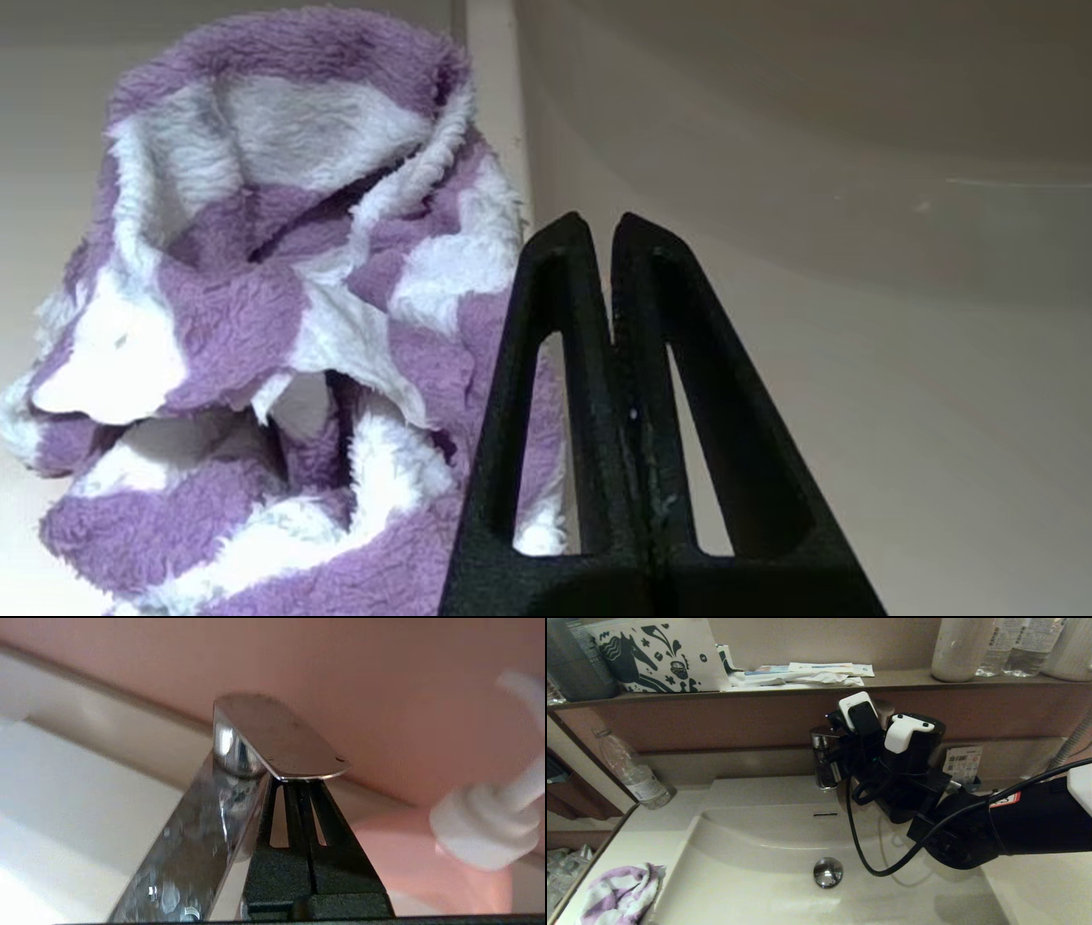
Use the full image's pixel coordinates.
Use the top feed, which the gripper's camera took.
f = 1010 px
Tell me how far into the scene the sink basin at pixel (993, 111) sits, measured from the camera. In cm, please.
around 44.3 centimetres
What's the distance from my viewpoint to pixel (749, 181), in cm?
around 42.8 centimetres
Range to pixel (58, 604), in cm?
around 24.4 centimetres
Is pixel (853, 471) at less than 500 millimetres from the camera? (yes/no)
yes
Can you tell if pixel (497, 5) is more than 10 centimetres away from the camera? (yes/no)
yes
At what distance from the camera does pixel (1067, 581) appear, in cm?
around 30.1 centimetres
